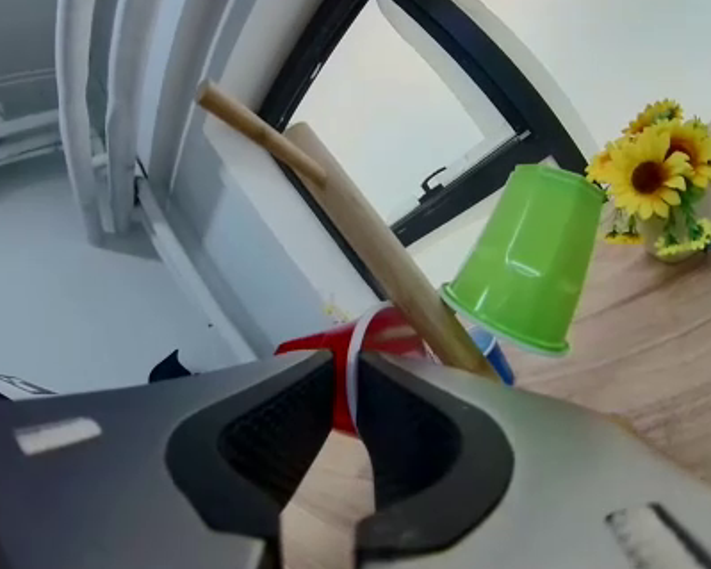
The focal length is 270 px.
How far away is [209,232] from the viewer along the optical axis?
1.393 meters

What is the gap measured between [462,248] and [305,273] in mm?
629

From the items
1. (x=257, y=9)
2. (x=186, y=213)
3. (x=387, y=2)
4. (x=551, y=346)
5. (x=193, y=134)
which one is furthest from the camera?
(x=186, y=213)

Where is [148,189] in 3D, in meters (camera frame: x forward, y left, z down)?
(1.255, 1.210, -0.489)

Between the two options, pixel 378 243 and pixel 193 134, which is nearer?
pixel 378 243

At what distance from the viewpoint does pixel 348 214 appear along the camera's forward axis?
4.91 inches

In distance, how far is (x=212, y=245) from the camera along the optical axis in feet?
4.766

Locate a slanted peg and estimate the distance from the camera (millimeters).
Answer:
(346, 213), 124 millimeters

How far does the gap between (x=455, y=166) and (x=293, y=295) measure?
33.80 inches

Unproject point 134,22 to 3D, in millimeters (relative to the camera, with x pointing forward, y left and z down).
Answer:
(427, 711, -767)

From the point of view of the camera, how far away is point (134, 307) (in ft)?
4.795

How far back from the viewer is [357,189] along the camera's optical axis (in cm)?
12.5

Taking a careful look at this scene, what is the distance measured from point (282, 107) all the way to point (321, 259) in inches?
27.95

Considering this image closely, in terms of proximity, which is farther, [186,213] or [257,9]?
[186,213]

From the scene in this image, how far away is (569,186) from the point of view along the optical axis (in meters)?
0.098

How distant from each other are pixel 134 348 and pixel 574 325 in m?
2.002

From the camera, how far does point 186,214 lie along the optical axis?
147.6cm

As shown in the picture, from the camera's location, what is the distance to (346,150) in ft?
3.447
